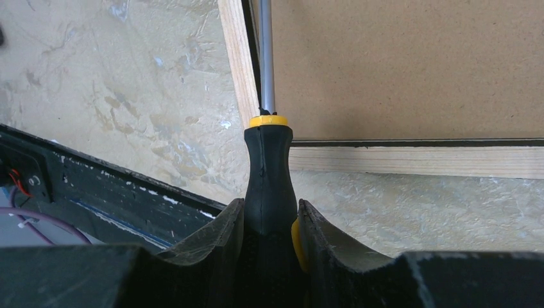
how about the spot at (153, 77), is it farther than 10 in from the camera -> no
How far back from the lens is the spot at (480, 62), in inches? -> 4.8
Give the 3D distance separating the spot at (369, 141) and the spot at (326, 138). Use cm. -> 2.6
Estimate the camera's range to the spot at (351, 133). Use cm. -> 16.5
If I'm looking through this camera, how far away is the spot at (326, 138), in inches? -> 6.8
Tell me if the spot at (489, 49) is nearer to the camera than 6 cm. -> no
